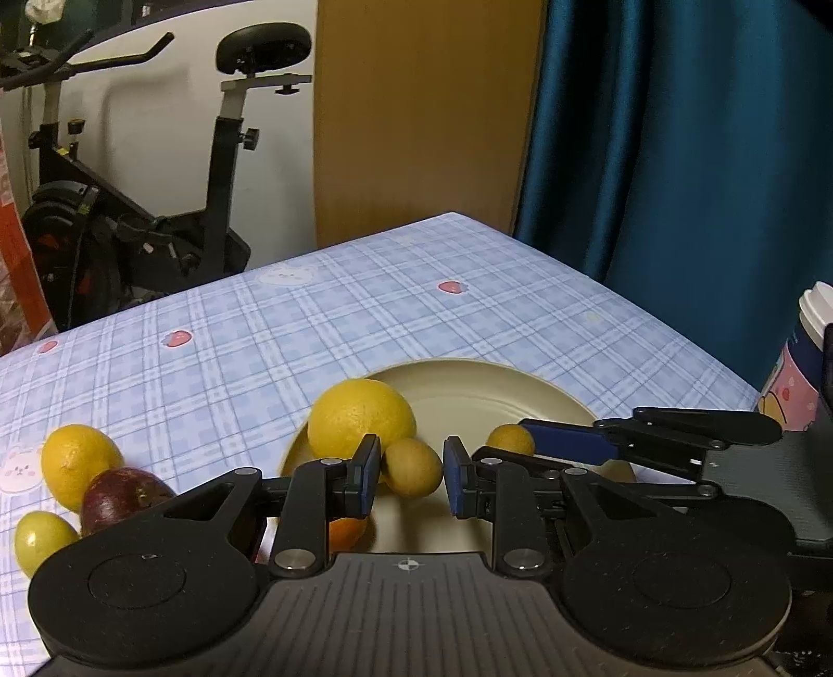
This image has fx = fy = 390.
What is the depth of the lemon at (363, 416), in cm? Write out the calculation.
Physical size ≈ 5.1 cm
Endpoints: (308, 426), (410, 408)
Apparent size = √((410 - 308)² + (426 - 408)²) = 104 px
Depth = focal length · physical size / apparent size = 390 · 5.1 / 104 = 19.1 cm
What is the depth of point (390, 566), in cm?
5.9
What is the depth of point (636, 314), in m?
0.381
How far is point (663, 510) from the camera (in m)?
0.064
